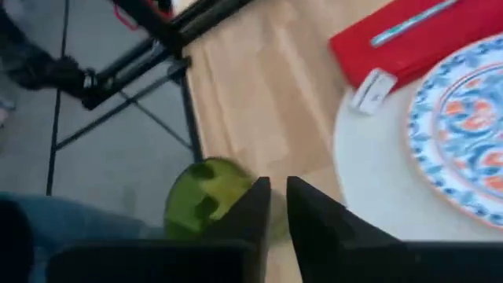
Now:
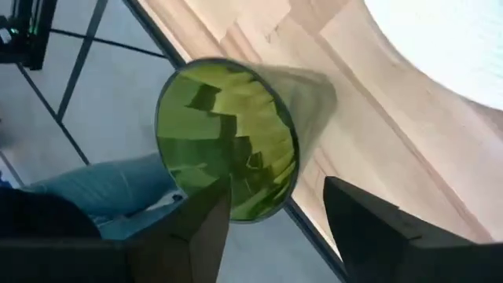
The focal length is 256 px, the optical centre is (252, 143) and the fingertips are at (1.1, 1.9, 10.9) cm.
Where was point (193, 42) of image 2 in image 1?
[216, 143]
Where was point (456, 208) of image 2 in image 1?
out of view
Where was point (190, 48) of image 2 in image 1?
[210, 146]
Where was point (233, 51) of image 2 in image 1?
[242, 162]
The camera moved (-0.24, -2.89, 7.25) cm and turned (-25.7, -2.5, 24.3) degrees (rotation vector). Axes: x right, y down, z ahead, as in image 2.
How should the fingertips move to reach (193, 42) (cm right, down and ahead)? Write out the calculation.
Same point in image 1: (216, 143)
Lens distortion: small
Without the rotation = (216, 143) rotated by (25.7, 2.5, -24.3) degrees = (202, 39)
Disparity in x = 202 - 193 = 9 px, too small to triangulate
Depth ≈ 29.7 cm
Right of the camera = (x - centre x) * depth / focal length = (193 - 252) * 29.7 / 256 = -6.8 cm
Down from the camera = (y - centre y) * depth / focal length = (42 - 143) * 29.7 / 256 = -11.7 cm
From the fingertips = (right, down, depth) - fingertips = (-6.8, -11.7, 29.7) - (1.1, 1.9, 10.9) = (-7.9, -13.6, 18.8) cm
Would closing now pinch that exact spot? no
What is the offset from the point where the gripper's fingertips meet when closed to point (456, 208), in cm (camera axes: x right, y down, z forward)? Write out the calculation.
Same point in image 1: out of view, so can't triangulate
Depth ≈ 22.3 cm
Right of the camera ≈ 18.0 cm
Down from the camera ≈ 5.8 cm
From the fingertips = (right, down, depth) - fingertips = (18.0, 5.8, 22.3) - (1.1, 1.9, 10.9) = (16.9, 3.9, 11.4) cm
Would closing now pinch that exact spot? no
